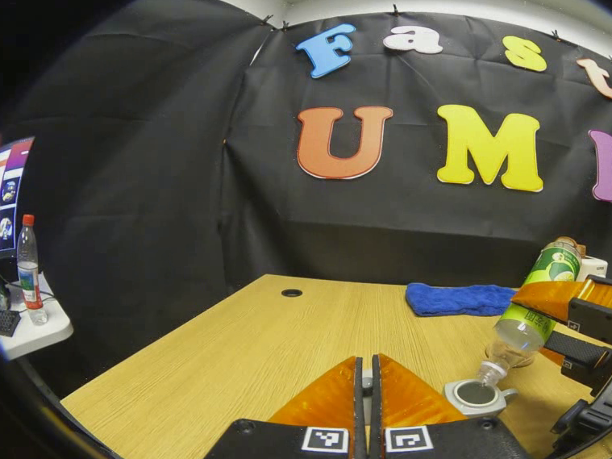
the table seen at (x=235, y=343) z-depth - 38.1 cm.
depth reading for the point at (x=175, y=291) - 74.0 cm.
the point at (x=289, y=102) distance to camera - 87.9 cm.
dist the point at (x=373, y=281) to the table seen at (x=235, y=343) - 49.0 cm.
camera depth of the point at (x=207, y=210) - 85.4 cm.
